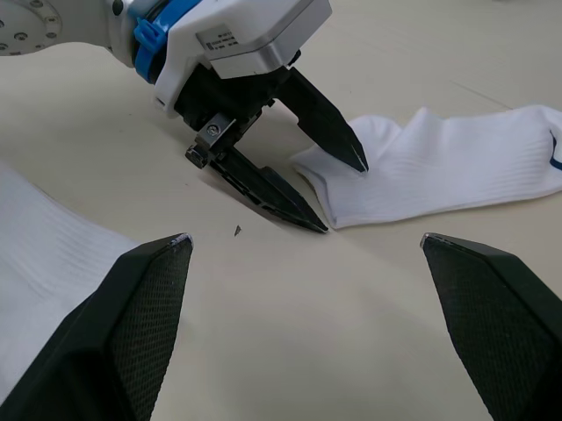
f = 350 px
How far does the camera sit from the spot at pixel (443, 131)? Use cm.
approximately 26.4 centimetres

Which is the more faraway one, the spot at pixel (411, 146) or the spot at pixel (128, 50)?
the spot at pixel (411, 146)

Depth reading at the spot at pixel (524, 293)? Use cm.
approximately 6.4 centimetres

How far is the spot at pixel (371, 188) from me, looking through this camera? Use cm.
approximately 22.6 centimetres

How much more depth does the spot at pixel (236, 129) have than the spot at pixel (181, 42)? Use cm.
approximately 4.1 centimetres

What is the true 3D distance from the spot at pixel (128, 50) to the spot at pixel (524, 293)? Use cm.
approximately 20.2 centimetres

